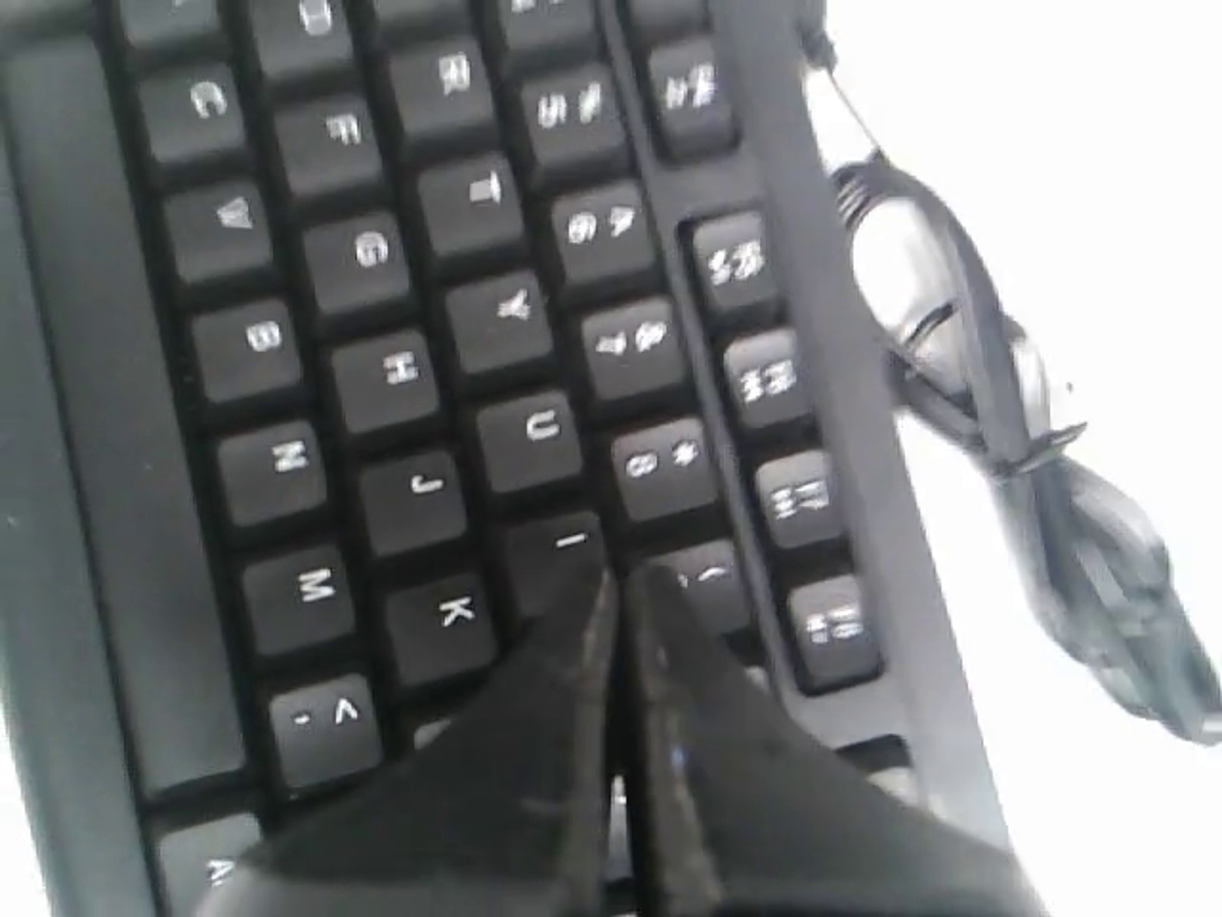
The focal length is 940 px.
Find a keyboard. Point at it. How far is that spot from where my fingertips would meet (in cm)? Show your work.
Where the fingertips would meet: pixel (621, 684), depth ≈ 12.0 cm
Keyboard: pixel (417, 310), depth ≈ 14.6 cm
Ahead = object depth − fingertip depth = 14.6 − 12.0 = 2.6 cm
Right of the fingertips ≈ -3.1 cm
Down from the fingertips ≈ -5.1 cm
Distance = √(ahead² + right² + down²) = √(2.6² + (-3.1)² + (-5.1)²) = 6.5 cm
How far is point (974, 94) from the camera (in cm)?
17.9
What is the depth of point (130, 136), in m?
0.147
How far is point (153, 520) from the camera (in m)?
0.139
